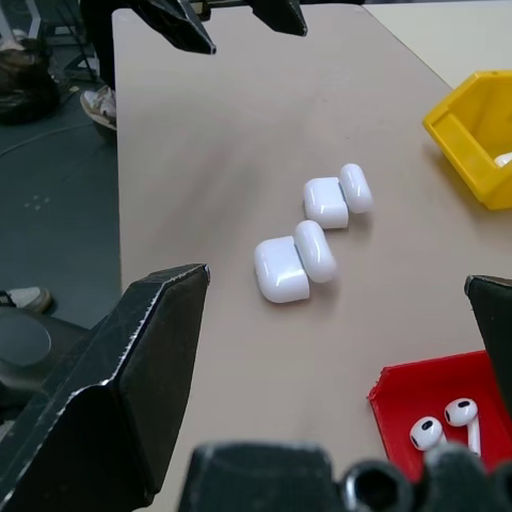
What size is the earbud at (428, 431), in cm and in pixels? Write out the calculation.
Physical size ~ 1.7 cm
Endpoints: (410, 439), (442, 426)
Size in the image = sqrt((442 - 410)**2 + (439 - 426)**2) = 35 px
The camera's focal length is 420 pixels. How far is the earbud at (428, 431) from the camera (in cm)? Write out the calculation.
Distance = focal length * physical size / size in the image = 420 * 1.7 / 35 = 20.4 cm
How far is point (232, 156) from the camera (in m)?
0.38
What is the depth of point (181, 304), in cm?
7.9
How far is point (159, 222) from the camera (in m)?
0.32
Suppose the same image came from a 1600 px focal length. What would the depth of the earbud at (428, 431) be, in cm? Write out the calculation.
Distance = focal length * physical size / size in the image = 1600 * 1.7 / 35 = 77.7 cm
